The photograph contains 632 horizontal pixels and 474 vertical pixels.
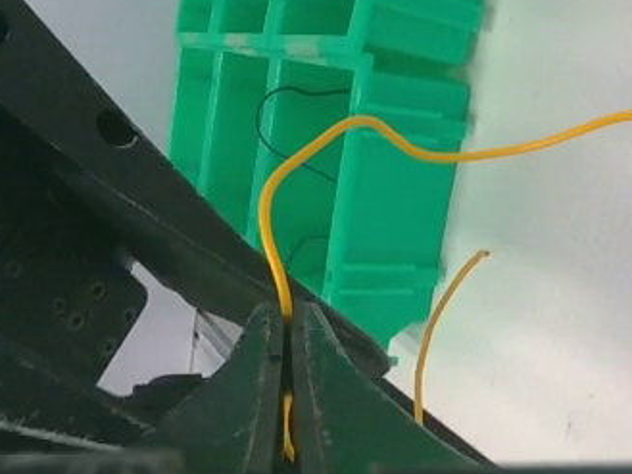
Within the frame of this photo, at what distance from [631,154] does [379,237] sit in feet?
0.470

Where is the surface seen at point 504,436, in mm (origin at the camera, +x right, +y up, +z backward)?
(100, -106, -403)

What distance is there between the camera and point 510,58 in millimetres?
410

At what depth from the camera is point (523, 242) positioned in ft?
1.297

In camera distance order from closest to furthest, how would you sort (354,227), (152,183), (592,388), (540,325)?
(152,183), (592,388), (540,325), (354,227)

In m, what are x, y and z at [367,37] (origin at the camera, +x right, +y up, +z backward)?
(0.027, 0.104, -0.391)

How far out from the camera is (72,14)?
72.5 centimetres

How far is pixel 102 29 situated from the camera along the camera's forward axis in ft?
2.432

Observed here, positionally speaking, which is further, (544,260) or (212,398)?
(544,260)

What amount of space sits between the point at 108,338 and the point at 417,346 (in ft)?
1.003

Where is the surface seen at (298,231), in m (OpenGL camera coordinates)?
(-0.012, 0.004, -0.525)

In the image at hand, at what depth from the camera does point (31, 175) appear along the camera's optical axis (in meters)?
0.173

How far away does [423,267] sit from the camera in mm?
448

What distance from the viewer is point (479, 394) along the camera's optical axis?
1.385 feet

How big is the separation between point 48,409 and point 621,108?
290 mm

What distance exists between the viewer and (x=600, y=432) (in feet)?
1.135

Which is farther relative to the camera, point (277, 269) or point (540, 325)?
point (540, 325)

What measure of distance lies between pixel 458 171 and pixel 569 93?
0.302 ft

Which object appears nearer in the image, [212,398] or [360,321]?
[212,398]

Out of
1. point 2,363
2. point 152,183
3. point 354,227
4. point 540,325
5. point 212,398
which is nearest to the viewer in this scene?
point 212,398

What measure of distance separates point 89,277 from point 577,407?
0.847 ft

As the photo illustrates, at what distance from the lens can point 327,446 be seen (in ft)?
0.259

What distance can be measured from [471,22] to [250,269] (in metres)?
0.303
